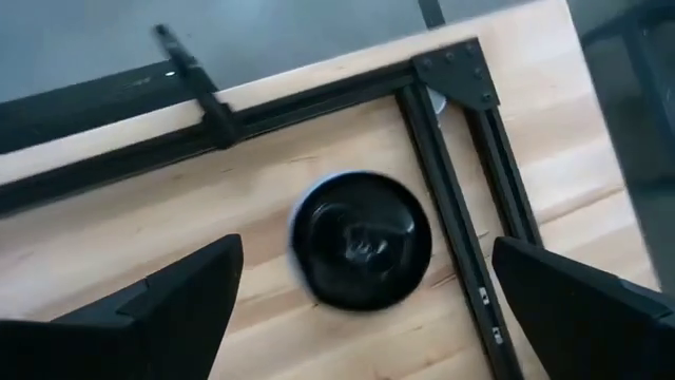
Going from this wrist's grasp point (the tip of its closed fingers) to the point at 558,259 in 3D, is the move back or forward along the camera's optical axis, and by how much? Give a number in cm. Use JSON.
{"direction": "back", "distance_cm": 2.1}

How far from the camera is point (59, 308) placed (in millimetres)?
252

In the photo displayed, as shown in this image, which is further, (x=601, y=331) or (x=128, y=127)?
(x=128, y=127)

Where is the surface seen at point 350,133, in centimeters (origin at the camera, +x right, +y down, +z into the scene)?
(0.5, -4.8, 28.7)

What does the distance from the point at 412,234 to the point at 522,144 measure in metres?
0.129

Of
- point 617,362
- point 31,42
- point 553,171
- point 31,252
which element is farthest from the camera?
point 31,42

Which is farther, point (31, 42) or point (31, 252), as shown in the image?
point (31, 42)

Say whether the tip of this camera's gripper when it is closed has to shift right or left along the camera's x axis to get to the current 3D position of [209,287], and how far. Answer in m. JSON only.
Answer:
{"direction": "left", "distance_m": 0.043}

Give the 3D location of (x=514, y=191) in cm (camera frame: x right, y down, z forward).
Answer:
(14.4, 0.1, 28.9)

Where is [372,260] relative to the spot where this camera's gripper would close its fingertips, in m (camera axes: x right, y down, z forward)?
(0.013, 0.038, 0.168)

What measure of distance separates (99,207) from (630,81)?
56.23 inches

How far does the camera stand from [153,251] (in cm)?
26.3

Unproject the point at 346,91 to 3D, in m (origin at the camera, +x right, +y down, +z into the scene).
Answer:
(0.002, -0.080, 0.276)

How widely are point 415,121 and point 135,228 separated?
0.235 meters

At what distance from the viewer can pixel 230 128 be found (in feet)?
0.801

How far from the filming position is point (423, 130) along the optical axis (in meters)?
0.281

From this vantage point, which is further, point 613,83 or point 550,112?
point 613,83

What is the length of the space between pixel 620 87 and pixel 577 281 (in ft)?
4.446

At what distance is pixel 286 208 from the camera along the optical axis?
0.913 feet

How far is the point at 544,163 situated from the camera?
307 mm

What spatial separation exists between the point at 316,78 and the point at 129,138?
0.150 m

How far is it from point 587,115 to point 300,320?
0.320 metres

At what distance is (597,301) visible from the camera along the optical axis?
70mm

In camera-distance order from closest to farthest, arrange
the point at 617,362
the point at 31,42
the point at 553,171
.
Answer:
the point at 617,362 → the point at 553,171 → the point at 31,42

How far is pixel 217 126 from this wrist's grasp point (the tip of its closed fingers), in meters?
0.178

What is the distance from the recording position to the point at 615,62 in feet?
3.537

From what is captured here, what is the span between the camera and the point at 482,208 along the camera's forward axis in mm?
297
